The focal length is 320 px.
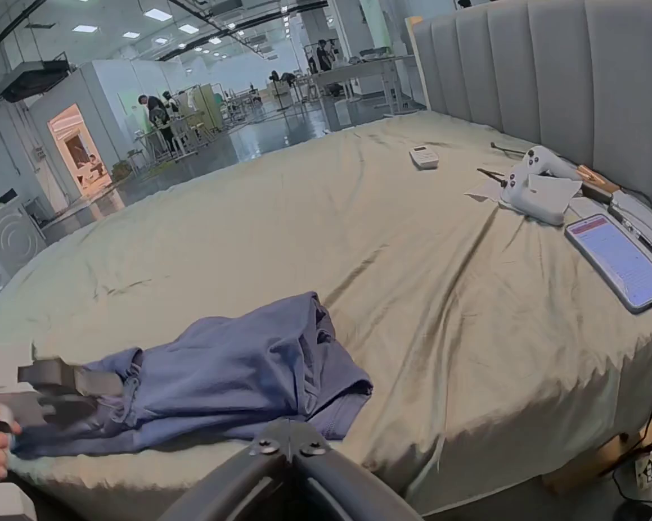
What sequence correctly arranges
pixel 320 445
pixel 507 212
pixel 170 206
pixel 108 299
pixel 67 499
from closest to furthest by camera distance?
pixel 320 445
pixel 67 499
pixel 507 212
pixel 108 299
pixel 170 206

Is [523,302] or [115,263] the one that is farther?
[115,263]

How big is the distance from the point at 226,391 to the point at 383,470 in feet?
0.47

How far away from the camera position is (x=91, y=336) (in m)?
0.41

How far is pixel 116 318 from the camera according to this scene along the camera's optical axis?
44.3 centimetres

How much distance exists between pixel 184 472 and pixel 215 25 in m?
8.07

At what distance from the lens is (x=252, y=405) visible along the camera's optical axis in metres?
0.23

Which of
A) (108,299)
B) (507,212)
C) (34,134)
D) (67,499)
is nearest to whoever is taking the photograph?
(67,499)

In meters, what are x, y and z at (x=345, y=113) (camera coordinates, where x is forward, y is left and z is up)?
(3.746, -0.276, 1.840)

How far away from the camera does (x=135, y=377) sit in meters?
0.29

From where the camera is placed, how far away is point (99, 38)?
4929 millimetres

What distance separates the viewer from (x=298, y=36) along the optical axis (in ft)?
19.72

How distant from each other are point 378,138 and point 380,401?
84.8 cm

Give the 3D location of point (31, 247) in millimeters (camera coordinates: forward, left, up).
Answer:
(2087, 2688, 196)

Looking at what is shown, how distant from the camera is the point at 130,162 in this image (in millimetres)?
5823

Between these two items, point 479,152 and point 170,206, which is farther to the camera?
point 170,206

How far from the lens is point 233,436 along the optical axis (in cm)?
23.5

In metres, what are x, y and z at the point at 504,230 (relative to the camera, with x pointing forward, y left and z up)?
(0.405, -0.249, 0.046)

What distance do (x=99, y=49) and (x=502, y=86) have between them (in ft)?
27.74

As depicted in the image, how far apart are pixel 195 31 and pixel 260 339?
8.13 meters

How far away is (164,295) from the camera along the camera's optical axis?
466 millimetres

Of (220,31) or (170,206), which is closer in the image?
(170,206)

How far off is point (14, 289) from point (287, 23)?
736.8cm
